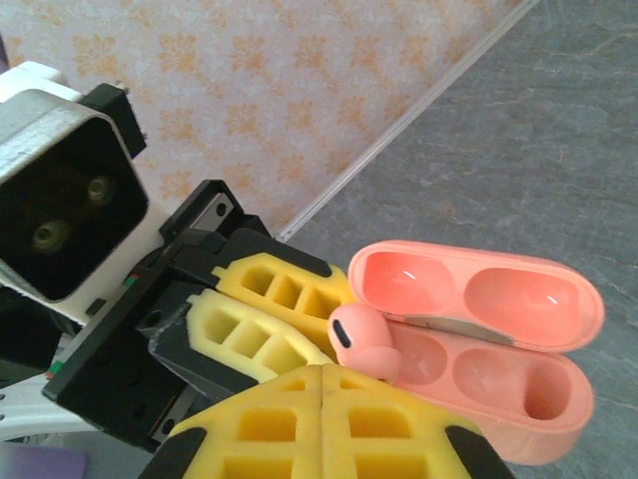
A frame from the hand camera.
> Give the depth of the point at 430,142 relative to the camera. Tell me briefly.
Close to 56.7 cm.
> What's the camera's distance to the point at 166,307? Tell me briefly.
Its depth is about 12.9 cm.
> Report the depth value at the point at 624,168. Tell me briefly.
The camera is 39.6 cm from the point at 624,168.
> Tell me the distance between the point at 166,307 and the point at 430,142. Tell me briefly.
It comes to 51.4 cm.
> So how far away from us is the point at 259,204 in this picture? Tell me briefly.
69.2 cm or so.
